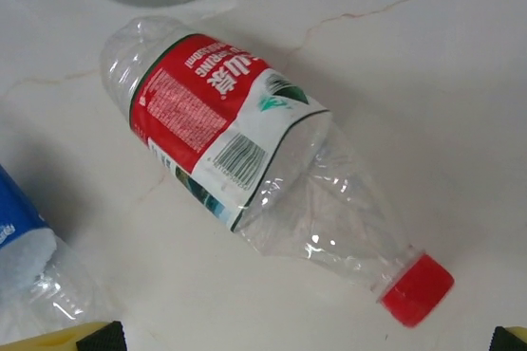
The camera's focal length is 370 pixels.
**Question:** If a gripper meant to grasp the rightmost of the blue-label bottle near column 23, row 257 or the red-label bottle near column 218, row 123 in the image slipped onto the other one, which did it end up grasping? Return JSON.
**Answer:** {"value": "the blue-label bottle"}

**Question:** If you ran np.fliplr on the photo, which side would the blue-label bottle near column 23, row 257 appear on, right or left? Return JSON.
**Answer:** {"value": "right"}

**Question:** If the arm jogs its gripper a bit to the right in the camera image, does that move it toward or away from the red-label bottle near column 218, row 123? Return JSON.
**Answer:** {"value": "away from"}

